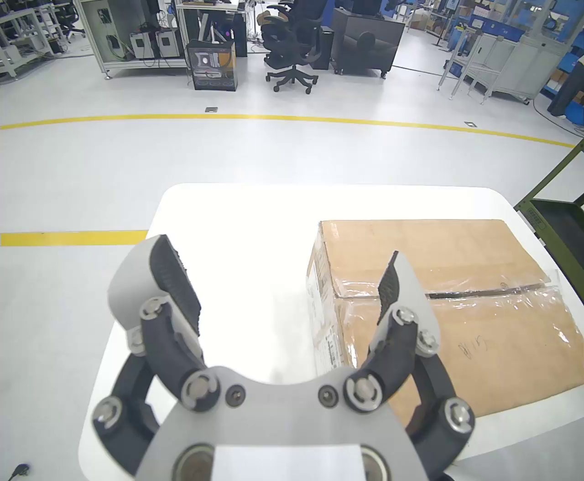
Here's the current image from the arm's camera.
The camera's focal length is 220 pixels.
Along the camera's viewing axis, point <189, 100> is 66.7 in out.
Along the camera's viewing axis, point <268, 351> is 11.2 in out.
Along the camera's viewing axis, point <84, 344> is 28.7 in out.
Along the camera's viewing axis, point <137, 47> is 71.8 in out.
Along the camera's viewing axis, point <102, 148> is 50.1 in out.
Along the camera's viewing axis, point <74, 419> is 24.1 in out.
